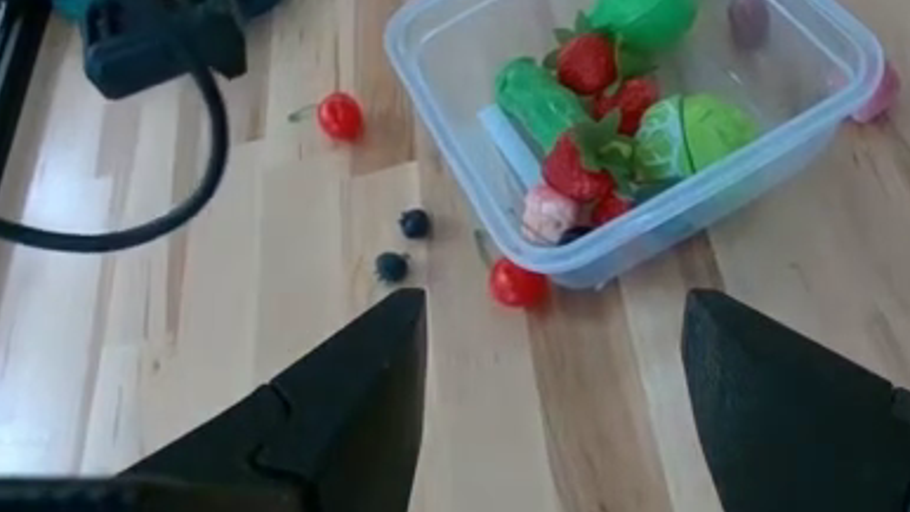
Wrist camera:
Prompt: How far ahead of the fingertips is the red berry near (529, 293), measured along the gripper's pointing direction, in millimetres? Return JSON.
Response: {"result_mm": 204}

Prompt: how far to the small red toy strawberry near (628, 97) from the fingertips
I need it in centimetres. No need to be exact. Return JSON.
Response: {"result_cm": 26}

